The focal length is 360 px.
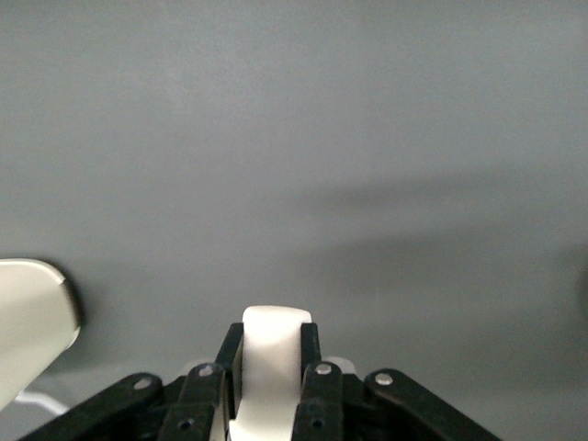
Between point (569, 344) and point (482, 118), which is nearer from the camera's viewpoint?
point (482, 118)

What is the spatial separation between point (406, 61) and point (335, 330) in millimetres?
351

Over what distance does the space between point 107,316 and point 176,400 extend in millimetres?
443

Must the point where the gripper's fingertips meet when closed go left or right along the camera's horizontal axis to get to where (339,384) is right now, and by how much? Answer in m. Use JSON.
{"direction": "right", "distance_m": 0.024}

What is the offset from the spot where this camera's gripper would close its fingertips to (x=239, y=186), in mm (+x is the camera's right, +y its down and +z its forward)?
(-60, -108, 271)

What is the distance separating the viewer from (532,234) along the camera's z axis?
45.4 cm

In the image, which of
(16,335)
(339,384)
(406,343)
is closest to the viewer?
(339,384)

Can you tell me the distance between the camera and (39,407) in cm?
53.2

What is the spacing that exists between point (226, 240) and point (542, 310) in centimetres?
44.1

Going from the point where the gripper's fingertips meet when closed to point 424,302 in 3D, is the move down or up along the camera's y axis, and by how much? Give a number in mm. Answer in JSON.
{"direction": "down", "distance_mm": 44}

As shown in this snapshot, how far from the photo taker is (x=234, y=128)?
41.5cm

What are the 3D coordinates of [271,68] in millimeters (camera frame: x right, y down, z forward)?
(-28, -174, 397)

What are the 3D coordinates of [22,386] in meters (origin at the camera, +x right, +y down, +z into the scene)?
(-0.301, 0.178, 0.388)

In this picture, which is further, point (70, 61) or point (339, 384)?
point (70, 61)

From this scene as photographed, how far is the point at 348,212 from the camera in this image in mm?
445

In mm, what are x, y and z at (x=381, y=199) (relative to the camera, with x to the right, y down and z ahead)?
(105, -30, 440)

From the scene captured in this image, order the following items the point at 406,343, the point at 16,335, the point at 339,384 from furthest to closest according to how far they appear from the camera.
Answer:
1. the point at 406,343
2. the point at 16,335
3. the point at 339,384

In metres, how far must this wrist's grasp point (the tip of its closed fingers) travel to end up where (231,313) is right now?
0.337

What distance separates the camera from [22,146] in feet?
1.381

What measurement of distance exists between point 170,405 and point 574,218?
523mm

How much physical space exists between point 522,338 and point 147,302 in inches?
20.65

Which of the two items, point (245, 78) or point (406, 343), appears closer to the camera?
point (245, 78)

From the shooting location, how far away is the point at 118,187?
0.436 m

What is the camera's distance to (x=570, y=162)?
1.403 feet

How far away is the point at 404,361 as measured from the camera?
509 mm

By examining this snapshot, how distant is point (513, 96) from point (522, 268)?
22.0cm

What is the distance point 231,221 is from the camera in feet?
1.471
